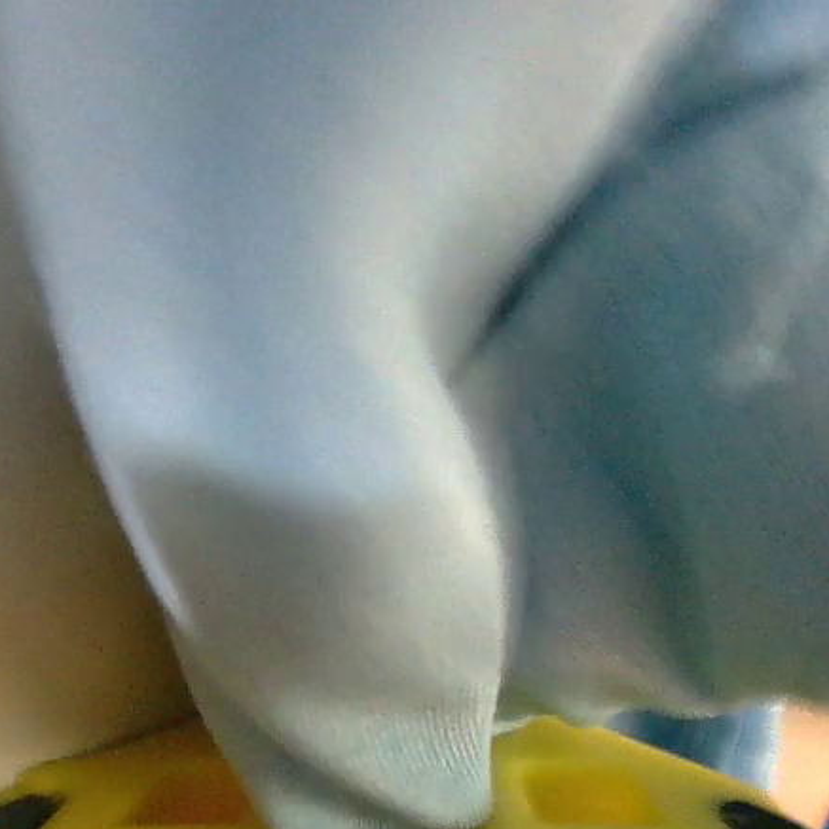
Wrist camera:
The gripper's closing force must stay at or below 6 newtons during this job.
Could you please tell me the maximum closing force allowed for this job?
The maximum closing force allowed is 6 newtons.
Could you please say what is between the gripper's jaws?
Pale fabric with a ribbed end
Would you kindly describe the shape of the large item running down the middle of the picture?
It is long and sleeve-like, narrowing towards the bottom.
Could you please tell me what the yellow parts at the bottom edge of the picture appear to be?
The gripper's fingers
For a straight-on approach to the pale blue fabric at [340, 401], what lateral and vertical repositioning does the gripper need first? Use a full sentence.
Centering the claw on the pale blue fabric at [340, 401] means moving it 0.004 metres left and 0.050 metres up.
